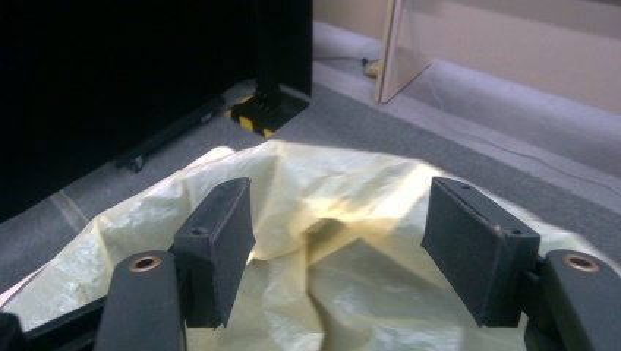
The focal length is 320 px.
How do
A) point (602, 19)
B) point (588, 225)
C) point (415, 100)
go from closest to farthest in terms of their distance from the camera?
point (602, 19) → point (588, 225) → point (415, 100)

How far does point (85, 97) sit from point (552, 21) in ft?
5.286

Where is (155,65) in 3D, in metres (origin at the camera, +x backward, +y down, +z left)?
(-1.192, -0.417, 0.579)

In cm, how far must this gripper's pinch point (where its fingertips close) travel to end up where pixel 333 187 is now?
5.4

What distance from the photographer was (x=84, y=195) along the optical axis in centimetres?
127.8

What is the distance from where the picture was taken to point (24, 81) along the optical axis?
91.3 centimetres

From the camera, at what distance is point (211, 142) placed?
58.86 inches

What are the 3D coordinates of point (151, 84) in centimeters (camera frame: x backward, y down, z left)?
(-122.8, -35.6, 61.4)

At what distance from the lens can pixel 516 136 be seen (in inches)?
60.21

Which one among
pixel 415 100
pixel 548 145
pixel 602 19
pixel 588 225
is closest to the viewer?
pixel 602 19

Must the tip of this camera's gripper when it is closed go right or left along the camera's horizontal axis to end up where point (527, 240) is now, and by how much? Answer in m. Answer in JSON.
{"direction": "right", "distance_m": 0.037}

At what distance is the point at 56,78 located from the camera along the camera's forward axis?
0.967m

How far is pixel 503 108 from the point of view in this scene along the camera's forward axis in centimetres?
167.9

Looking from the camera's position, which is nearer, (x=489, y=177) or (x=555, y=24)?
(x=555, y=24)

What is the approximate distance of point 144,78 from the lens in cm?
118.6

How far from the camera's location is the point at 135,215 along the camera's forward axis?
161 millimetres

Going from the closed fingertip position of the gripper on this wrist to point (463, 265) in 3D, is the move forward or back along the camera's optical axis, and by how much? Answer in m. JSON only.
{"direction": "back", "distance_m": 0.030}

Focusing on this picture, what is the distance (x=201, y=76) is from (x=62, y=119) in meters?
0.546

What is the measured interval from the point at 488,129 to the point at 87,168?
5.894 ft

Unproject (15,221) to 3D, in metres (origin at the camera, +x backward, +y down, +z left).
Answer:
(-1.190, 0.173, 1.108)

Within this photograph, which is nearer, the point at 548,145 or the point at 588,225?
the point at 588,225

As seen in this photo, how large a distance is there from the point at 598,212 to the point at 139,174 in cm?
184.7

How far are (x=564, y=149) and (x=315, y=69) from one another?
1.378 m

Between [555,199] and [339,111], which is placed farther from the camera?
[339,111]

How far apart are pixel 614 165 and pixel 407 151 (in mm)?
884

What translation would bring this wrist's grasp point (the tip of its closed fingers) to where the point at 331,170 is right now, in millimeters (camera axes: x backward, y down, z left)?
(-57, -9, -3)

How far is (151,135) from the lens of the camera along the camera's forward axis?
53.98 inches
